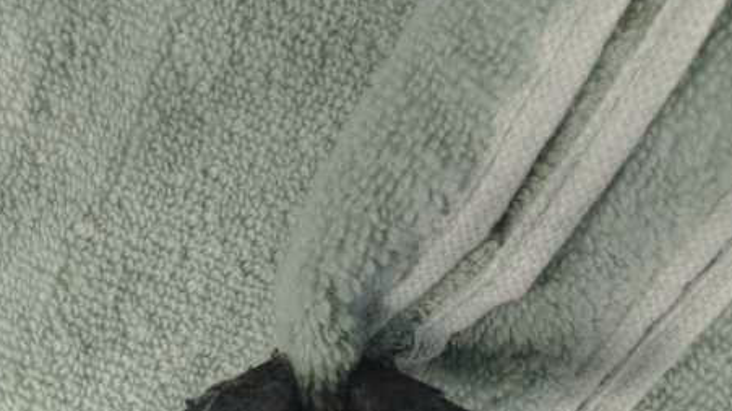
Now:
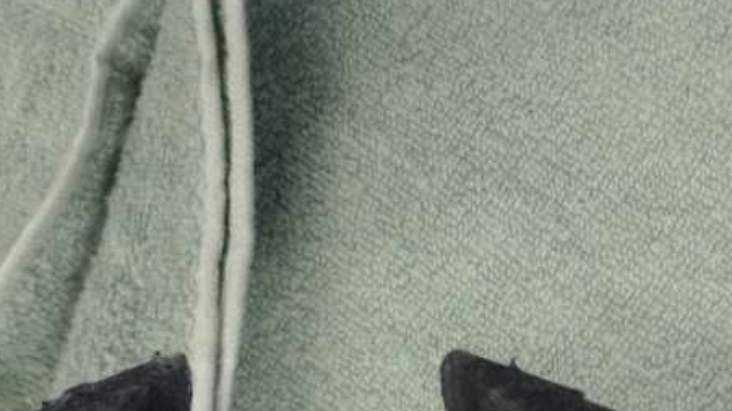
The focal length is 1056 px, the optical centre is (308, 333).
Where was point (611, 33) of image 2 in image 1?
out of view
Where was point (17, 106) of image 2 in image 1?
[22, 101]
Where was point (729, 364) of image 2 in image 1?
out of view
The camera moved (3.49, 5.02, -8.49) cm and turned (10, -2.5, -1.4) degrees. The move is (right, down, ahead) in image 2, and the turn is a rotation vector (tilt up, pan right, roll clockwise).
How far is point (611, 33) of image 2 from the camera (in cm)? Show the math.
Same point in image 1: out of view, so can't triangulate
Estimated depth ≈ 26.3 cm
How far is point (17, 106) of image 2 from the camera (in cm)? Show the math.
Same point in image 1: (22, 101)
Lens distortion: small
Corrected for the turn = (22, 101) rotated by (-10, 2.5, 1.4) degrees = (80, 284)
Shift in y = 284 − 106 = 178 px
Pixels from centre = 284 − 333 = -49 px
Depth = (focal length × move down − pixels from centre × move ahead) / shift = (1056 × 5.02 − (-49) × (-8.49)) / 178 = (5301.12 − 416.01) / 178 = 4885.11 / 178 = 27.4 cm
